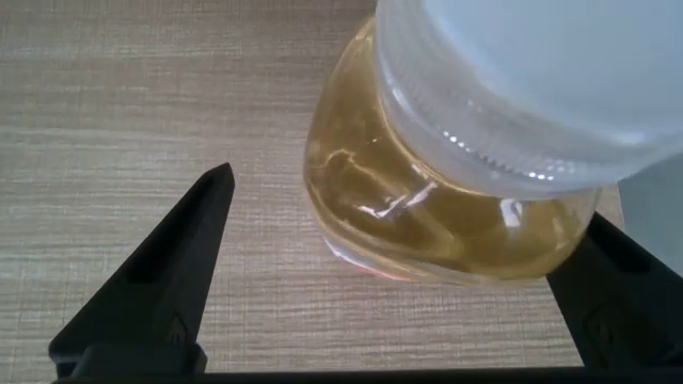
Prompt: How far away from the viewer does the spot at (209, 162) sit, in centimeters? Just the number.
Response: 20.7

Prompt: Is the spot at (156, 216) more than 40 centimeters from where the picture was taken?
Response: Nope

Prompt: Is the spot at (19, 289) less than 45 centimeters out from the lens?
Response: Yep

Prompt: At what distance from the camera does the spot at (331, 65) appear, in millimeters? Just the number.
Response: 222

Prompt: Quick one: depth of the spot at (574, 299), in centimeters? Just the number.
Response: 8.6

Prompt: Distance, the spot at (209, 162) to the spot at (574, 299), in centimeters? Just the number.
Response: 18.7

